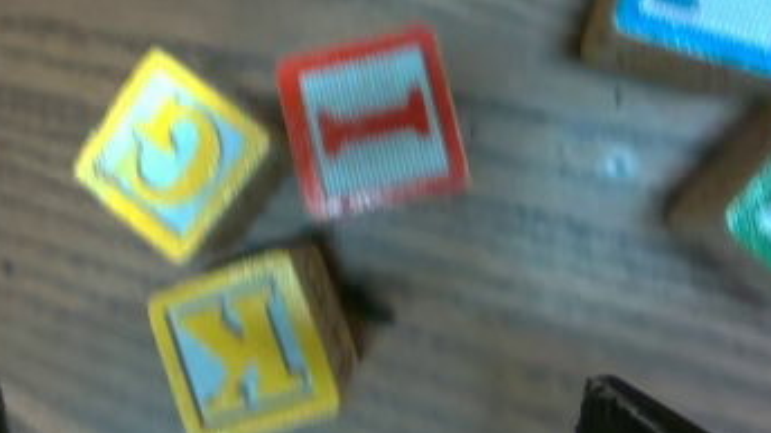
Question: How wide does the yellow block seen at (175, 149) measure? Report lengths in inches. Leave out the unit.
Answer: 1.2

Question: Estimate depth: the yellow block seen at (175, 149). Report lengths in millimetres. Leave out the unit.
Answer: 137

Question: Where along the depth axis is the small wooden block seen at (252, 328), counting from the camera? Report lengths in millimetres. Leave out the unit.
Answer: 131

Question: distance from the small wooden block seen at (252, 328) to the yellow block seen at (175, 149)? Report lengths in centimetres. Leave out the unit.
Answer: 3.6

